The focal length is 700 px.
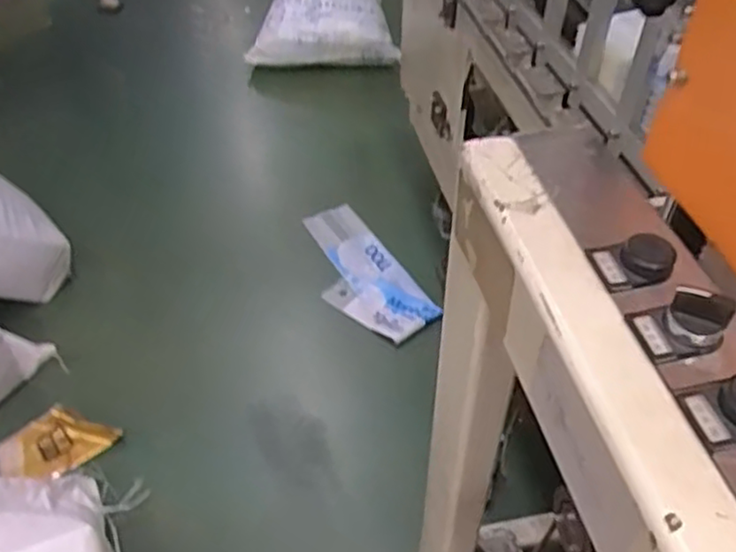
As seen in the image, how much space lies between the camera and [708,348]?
35.1 centimetres

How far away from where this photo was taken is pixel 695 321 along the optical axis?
13.54 inches

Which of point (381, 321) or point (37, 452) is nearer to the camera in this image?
point (37, 452)

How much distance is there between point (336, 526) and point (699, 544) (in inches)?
40.59

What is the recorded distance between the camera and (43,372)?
139.2 centimetres

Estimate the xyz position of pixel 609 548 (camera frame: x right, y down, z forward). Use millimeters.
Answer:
(115, 130, 334)

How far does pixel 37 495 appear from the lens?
1.064 m

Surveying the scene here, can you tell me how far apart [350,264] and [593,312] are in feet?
4.180

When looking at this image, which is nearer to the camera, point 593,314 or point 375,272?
point 593,314

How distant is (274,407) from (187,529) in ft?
0.940

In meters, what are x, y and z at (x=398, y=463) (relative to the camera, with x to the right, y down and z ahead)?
(0.056, 0.345, 1.287)

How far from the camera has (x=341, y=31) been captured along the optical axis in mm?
2184

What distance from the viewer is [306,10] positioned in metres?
2.243

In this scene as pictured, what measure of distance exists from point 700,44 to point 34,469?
1.297m

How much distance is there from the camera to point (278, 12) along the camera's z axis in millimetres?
2300

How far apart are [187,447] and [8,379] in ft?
1.227

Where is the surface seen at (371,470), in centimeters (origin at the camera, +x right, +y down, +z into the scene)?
(0.6, 35.6, 128.0)

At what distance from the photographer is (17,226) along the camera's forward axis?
5.056 ft

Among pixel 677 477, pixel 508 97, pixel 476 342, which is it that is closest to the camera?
pixel 677 477

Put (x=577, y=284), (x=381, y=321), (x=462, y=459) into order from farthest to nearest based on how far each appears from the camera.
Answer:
(x=381, y=321) > (x=462, y=459) > (x=577, y=284)

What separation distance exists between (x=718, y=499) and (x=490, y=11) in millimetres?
956

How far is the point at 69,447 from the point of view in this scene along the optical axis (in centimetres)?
129.6

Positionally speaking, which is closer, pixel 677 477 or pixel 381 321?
pixel 677 477
